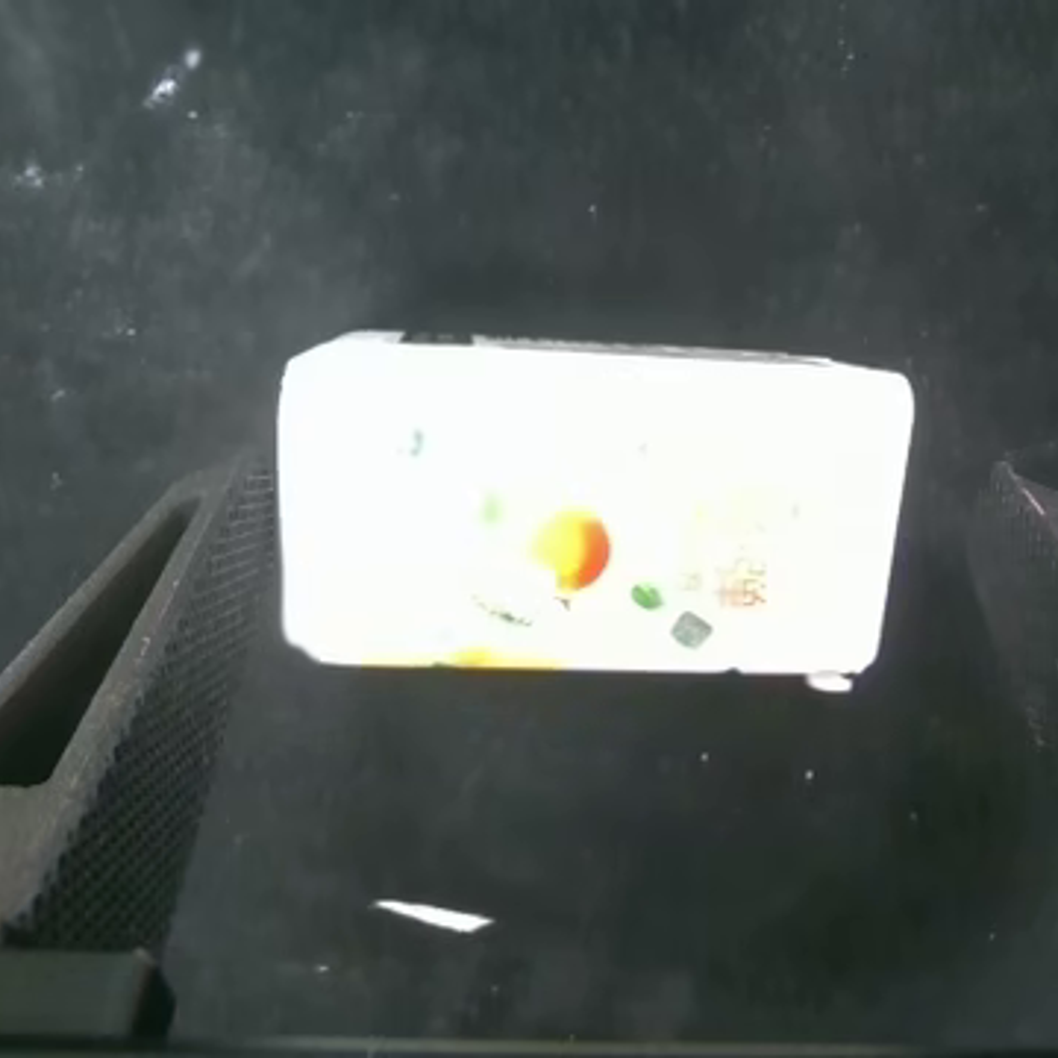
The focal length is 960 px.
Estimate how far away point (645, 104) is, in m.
0.14
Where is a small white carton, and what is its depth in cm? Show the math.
Pixel: (601, 509)
Opposite edges: (278, 496), (901, 513)
Size in the image = √((901 - 278)² + (513 - 496)²) = 623 px
True size ≈ 7.9 cm
Distance from the camera = focal length · true size / size in the image = 960 · 7.9 / 623 = 12.2 cm
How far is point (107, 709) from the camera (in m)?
0.08
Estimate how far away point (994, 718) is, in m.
0.18
